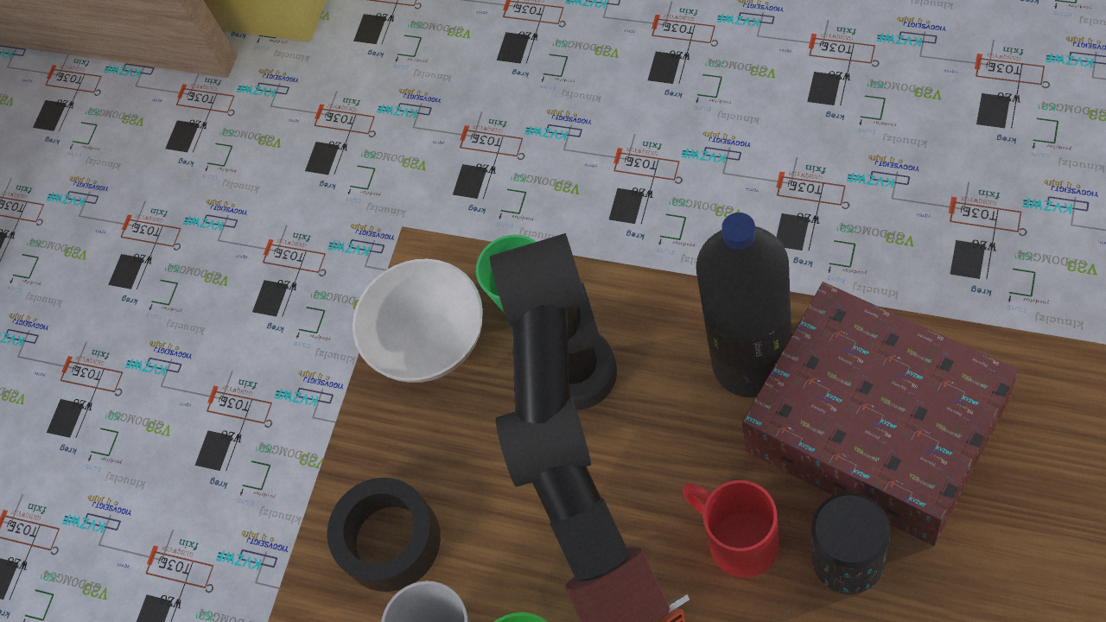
Q: How far back from the lens is the can at pixel column 849, row 542, in meters? Just the number.
A: 1.37
Q: Q: distance between point column 705, row 269 and the bowl at pixel column 417, row 320, in meters? Just the number.
A: 0.43
Q: I'm trying to figure out if the bottle at pixel column 744, row 302 or the bowl at pixel column 417, row 320 is closer to the camera. Which?
A: bottle
Q: Is the distance from the camera to point column 120, row 190 greater than the distance to point column 793, row 373? Return a boolean.
A: true
Q: In this picture, how far from the camera is the mug at pixel column 738, row 525, in meters? Just the number.
A: 1.51
